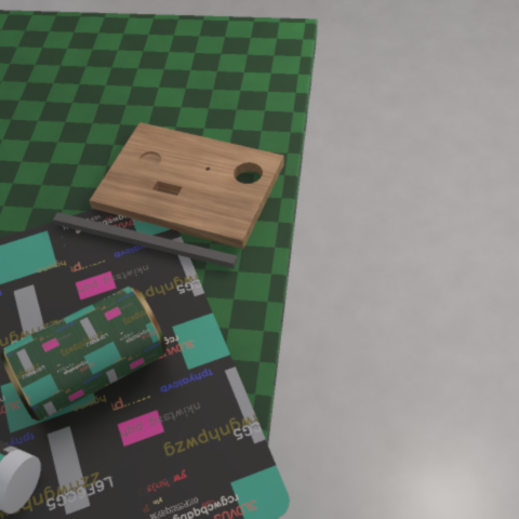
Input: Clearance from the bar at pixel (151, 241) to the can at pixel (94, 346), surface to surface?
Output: roughly 8 centimetres
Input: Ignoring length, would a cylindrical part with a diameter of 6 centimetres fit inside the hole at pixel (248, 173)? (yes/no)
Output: no
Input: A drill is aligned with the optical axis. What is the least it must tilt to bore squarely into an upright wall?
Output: roughly 53°
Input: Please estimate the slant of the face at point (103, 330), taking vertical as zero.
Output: roughly 72°
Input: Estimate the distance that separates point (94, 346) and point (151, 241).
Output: roughly 16 centimetres
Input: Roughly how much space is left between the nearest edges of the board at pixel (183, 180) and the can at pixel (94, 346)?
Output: roughly 10 centimetres
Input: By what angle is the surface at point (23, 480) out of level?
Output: roughly 90°
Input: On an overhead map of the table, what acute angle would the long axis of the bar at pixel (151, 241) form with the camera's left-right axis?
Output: roughly 19°
